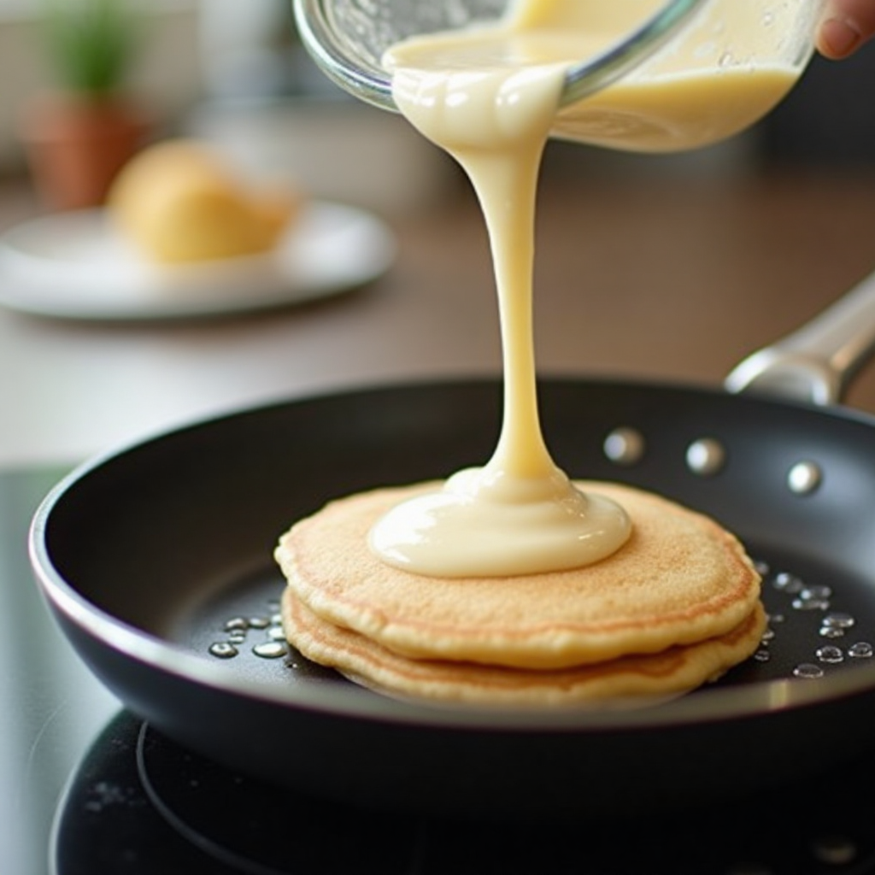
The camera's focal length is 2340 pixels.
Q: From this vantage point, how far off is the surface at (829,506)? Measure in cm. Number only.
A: 83.2
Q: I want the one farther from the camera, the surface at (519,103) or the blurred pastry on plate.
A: blurred pastry on plate
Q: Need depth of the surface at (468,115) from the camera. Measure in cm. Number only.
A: 74.0
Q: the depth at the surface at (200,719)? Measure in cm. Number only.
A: 67.2
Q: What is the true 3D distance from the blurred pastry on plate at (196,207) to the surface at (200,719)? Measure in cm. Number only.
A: 54.7
